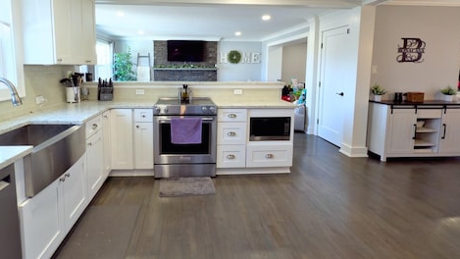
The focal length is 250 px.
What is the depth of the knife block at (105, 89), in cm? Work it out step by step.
Opposite edges: (105, 79), (105, 101)
True span ~ 29.5 cm
Span in pixels = 101 - 79 = 22 px
Depth = focal length * true span / span in pixels = 250 * 29.5 / 22 = 335.2 cm
